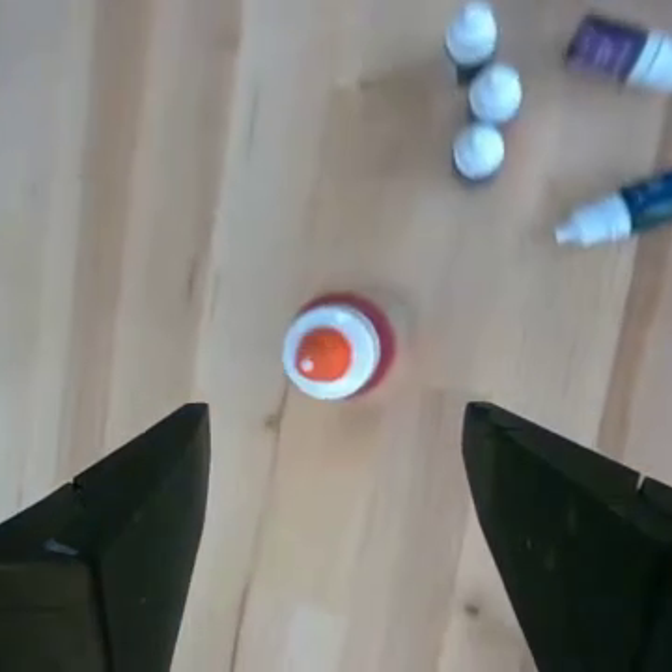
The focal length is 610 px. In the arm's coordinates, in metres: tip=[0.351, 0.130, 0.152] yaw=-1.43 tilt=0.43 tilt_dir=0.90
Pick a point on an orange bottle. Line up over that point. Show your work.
Orange bottle: pixel (335, 350)
Where the gripper would land: (428, 359)
Offset right in the image ≈ -0.017 m
Offset up in the image ≈ 0.010 m
Image right, in the arm's axes = (cos(yaw), sin(yaw)) = (cos(-1.43), sin(-1.43)) = (0.140, -0.990)
Image up, in the arm's axes = (-sin(yaw), cos(yaw)) = (0.990, 0.140)
Move = offset right × image right + offset up × image up = -0.017 × (0.140, -0.990) + 0.010 × (0.990, 0.140) = (0.008, 0.018) m
New position = tip + move = (0.351, 0.130) + (0.008, 0.018) = (0.359, 0.148) m
Length of the move = √(0.008² + 0.018²) = 0.01970 m
Lined up to begin with (within 0.02 m)? 0.01970 < 0.02, so yes
